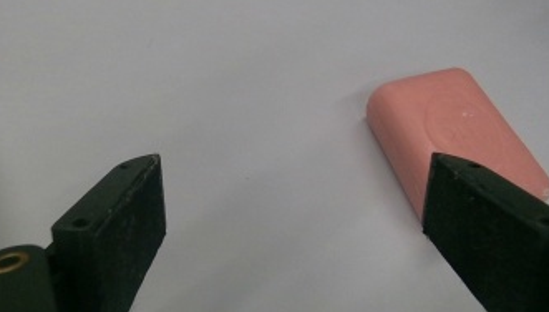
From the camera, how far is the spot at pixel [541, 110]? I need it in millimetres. Close to 209 millimetres.
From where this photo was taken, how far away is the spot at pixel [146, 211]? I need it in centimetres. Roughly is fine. Looks like 8 centimetres.
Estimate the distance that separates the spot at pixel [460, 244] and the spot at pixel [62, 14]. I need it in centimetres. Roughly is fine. That's roughly 26 centimetres.
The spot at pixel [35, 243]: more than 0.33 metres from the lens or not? Nope.
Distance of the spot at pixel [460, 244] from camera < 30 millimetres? Nope.
